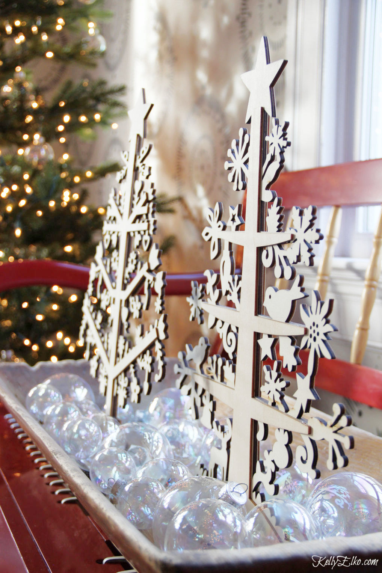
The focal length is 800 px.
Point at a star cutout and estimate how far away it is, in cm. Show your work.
Location: (263, 82)
Edge pixels: (250, 122), (267, 38)
Apparent span = √((267 - 250)² + (122 - 38)²) = 86 px
Real span ≈ 7.4 cm
Depth = focal length · real span / apparent span = 800 · 7.4 / 86 = 68.8 cm
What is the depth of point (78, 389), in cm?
94.5
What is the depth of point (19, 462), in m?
0.740
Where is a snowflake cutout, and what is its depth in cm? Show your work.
Location: (239, 160)
Edge pixels: (236, 190), (242, 127)
Apparent span = √((242 - 236)² + (190 - 127)²) = 63 px
Real span ≈ 5.7 cm
Depth = focal length · real span / apparent span = 800 · 5.7 / 63 = 72.4 cm
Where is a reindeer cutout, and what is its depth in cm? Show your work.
Location: (221, 452)
Edge pixels: (216, 477), (227, 418)
Apparent span = √((227 - 216)² + (477 - 418)²) = 60 px
Real span ≈ 5.4 cm
Depth = focal length · real span / apparent span = 800 · 5.4 / 60 = 72.0 cm
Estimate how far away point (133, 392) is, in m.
0.847
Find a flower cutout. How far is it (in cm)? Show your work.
Location: (317, 326)
Edge pixels: (315, 290), (319, 357)
Apparent span = √((319 - 315)² + (357 - 290)²) = 67 px
Real span ≈ 5.1 cm
Depth = focal length · real span / apparent span = 800 · 5.1 / 67 = 60.9 cm
